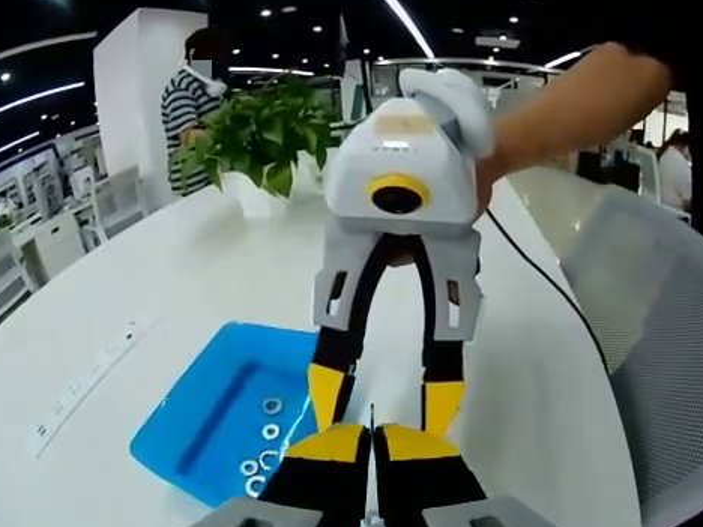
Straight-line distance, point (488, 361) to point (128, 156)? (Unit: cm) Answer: 344.3 cm
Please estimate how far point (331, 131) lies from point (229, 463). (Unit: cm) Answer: 63.2 cm
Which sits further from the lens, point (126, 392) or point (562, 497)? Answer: point (126, 392)
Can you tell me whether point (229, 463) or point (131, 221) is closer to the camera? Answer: point (229, 463)
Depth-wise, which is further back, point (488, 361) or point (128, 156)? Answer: point (128, 156)
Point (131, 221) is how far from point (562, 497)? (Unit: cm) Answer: 267.5 cm
